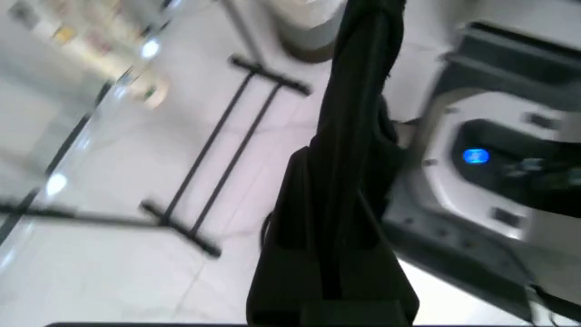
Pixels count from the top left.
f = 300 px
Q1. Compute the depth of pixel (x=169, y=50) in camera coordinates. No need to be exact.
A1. Somewhere near 143 cm.

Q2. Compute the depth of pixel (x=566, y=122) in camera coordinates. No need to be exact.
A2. Somewhere near 29 cm.

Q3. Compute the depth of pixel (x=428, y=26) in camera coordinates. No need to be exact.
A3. Somewhere near 115 cm.

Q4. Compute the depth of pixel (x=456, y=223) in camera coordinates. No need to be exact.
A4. Somewhere near 30 cm.

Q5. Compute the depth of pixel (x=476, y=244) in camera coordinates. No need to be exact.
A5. Somewhere near 29 cm.

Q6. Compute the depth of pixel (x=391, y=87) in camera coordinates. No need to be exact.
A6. Somewhere near 112 cm.

